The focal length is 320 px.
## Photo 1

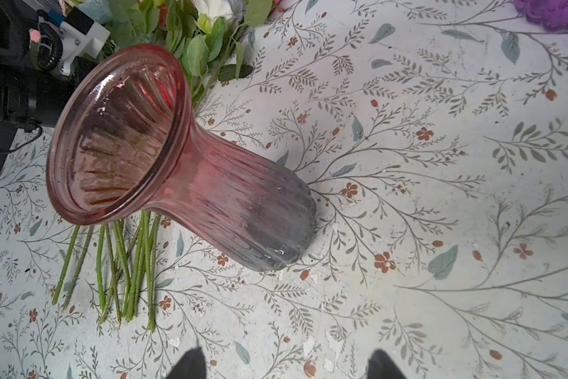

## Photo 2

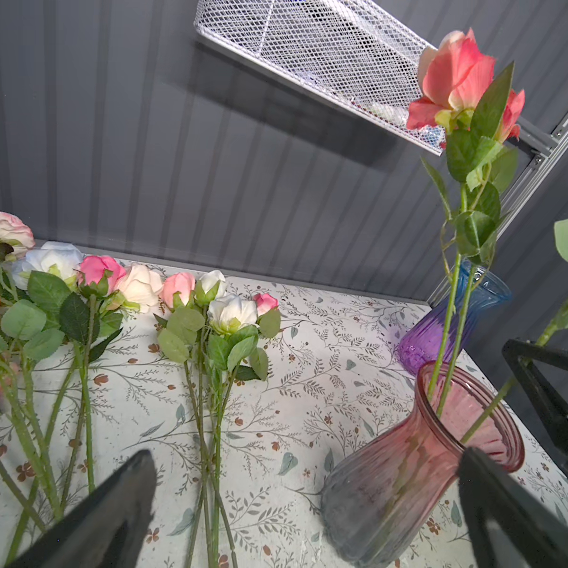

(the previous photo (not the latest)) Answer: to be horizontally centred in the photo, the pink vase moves right.
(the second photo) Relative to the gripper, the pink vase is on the right.
